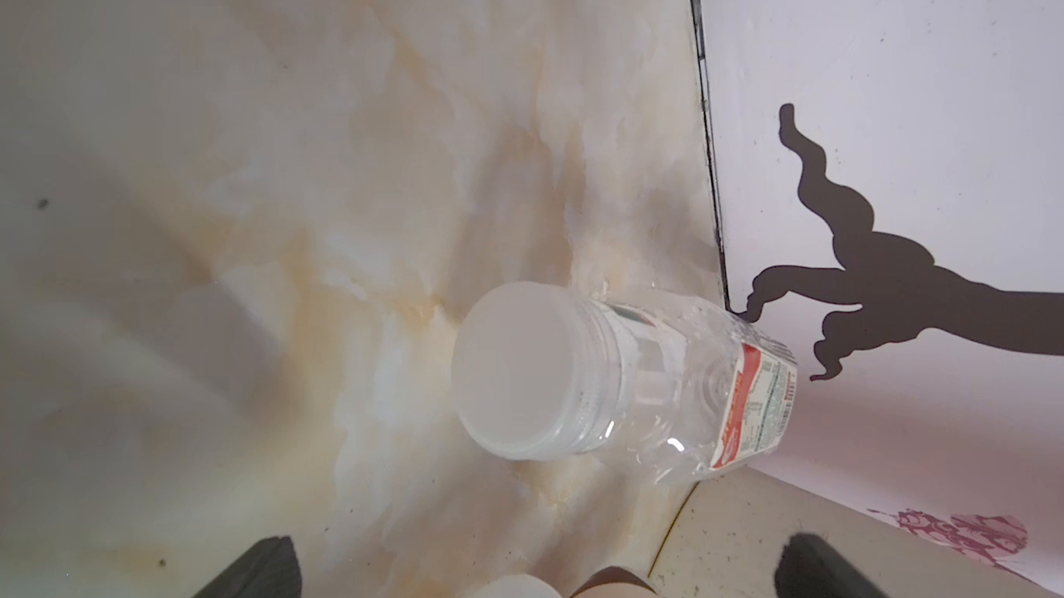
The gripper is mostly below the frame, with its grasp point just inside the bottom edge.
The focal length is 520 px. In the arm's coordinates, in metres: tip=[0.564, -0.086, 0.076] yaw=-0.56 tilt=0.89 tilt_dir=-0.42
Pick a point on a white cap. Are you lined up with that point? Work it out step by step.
White cap: at (538, 375)
Where the gripper would land if it went straight down: (342, 435)
Error right in the image ≈ 0.029 m
Error up in the image ≈ 0.017 m
Image right, in the arm's axes = (cos(yaw), sin(yaw)) = (cos(-0.56), sin(-0.56)) = (0.847, -0.531)
Image up, in the arm's axes = (-sin(yaw), cos(yaw)) = (0.531, 0.847)
Move = error right × image right + error up × image up = 0.029 × (0.847, -0.531) + 0.017 × (0.531, 0.847) = (0.034, -0.001) m
Goal = tip + move = (0.564, -0.086) + (0.034, -0.001) = (0.598, -0.087) m
Distance to move = √(0.034² + (-0.001)²) = 0.034 m
Lined up (within 0.02 m)? 0.034 ≥ 0.02, so no
